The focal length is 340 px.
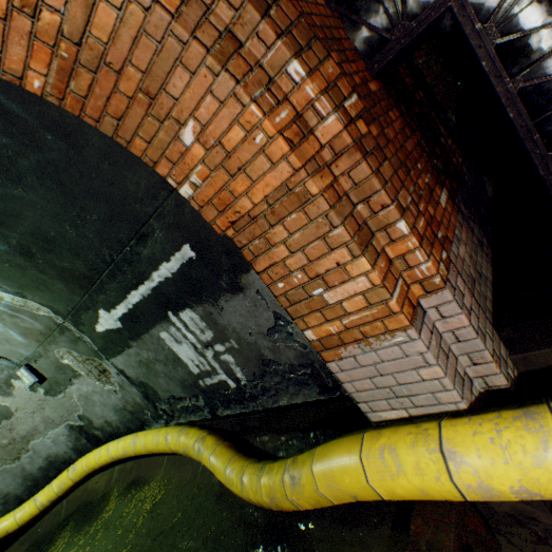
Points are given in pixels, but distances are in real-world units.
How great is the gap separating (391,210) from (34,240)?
3.84 meters

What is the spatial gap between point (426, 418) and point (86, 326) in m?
5.08

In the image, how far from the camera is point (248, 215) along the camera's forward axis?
1.93 metres

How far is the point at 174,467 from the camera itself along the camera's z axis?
5.31 metres

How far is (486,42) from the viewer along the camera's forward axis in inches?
95.5

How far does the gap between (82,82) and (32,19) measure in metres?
0.26

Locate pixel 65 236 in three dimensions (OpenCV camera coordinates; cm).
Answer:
(-230, -42, 366)

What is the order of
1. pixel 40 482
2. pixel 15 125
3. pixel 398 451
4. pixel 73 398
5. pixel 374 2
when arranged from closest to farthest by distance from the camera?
pixel 398 451
pixel 15 125
pixel 374 2
pixel 73 398
pixel 40 482

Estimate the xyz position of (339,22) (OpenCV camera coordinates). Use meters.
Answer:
(0.50, -2.01, 2.81)

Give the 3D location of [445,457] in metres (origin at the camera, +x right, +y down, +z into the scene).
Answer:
(0.86, 0.92, 1.69)

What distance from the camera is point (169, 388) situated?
16.9ft

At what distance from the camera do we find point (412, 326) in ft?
5.97

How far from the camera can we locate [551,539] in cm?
189

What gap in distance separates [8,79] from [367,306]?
2.03m

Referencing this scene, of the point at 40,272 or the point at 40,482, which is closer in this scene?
the point at 40,272

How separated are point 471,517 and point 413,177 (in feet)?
7.43

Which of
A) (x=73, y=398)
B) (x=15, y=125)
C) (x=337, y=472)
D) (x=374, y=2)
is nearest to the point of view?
(x=337, y=472)

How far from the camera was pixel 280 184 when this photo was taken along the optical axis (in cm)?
171

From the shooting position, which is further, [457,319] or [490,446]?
[457,319]

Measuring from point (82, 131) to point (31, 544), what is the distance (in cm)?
850

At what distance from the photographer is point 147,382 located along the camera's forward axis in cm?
541

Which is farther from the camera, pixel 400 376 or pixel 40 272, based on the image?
pixel 40 272

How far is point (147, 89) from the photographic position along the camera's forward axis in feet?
5.17
